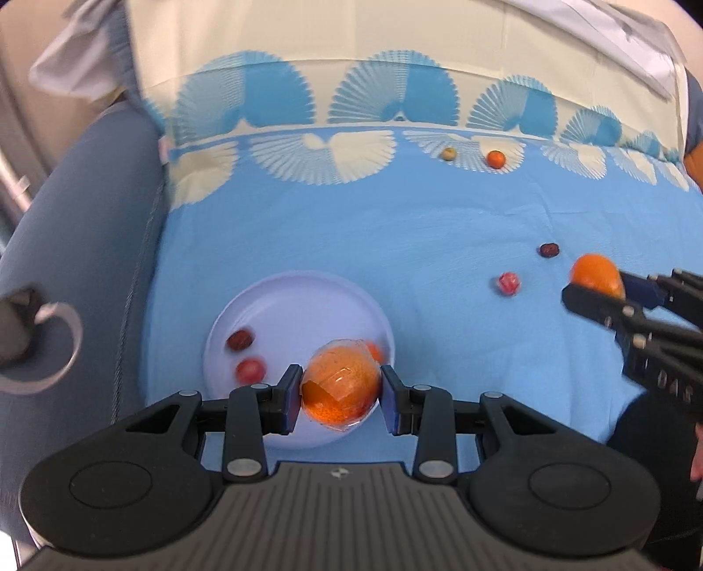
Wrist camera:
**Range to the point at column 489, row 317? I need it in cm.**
38.1 centimeters

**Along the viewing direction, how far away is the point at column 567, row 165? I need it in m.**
0.579 meters

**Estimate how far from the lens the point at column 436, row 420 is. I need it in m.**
0.082 meters

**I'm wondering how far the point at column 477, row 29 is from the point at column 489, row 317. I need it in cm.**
56.7 centimeters

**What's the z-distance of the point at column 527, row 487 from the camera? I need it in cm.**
4.8 centimeters

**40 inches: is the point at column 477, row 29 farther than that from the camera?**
No

